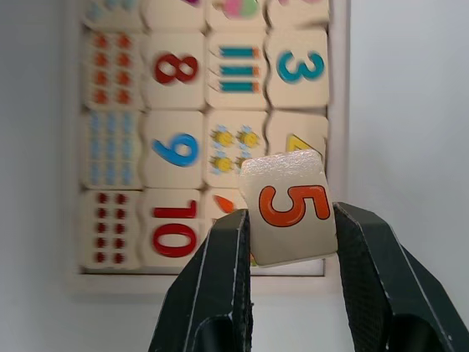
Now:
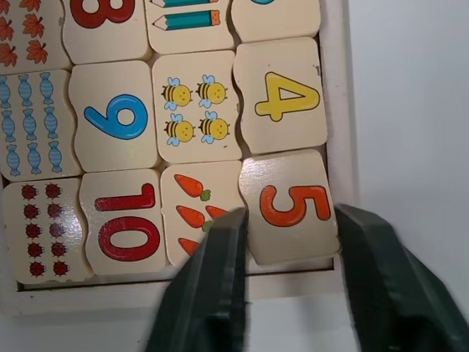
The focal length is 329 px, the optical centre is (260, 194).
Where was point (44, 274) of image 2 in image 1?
[104, 262]
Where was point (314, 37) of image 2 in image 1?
[323, 108]
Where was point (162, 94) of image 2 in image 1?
[211, 136]
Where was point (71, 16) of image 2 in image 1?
[150, 74]
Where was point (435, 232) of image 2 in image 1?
hidden
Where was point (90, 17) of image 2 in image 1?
[164, 75]
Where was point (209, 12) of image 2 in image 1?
[251, 83]
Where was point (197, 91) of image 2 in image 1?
[237, 137]
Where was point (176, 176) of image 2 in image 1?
[214, 196]
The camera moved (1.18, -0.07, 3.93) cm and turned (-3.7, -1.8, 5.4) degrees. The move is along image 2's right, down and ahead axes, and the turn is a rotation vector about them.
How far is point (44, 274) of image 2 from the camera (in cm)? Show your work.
Same point in image 1: (104, 262)
Lens distortion: small
With the camera's turn undone = (104, 262) rotated by (3.7, 1.8, -5.4) degrees = (124, 253)
Shift in x = 124 − 44 = 80 px
Pixels from centre = 124 − 260 = -136 px
Depth = (focal length × move right − pixels from centre × move ahead) / shift = (329 × 1.18 − (-136) × 3.93) / 80 = (388.22 − (-534.48)) / 80 = 922.7 / 80 = 11.5 cm
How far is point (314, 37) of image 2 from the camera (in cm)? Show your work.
Same point in image 1: (323, 108)
Lens distortion: small
With the camera's turn undone = (323, 108) rotated by (3.7, 1.8, -5.4) degrees = (326, 78)
Shift in y = 78 − 37 = 41 px
Pixels from centre = 78 − 194 = -116 px
Depth = (focal length × move down − pixels from centre × move ahead) / shift = (329 × (-0.07) − (-116) × 3.93) / 41 = (-23.03 − (-455.88)) / 41 = 432.85 / 41 = 10.6 cm
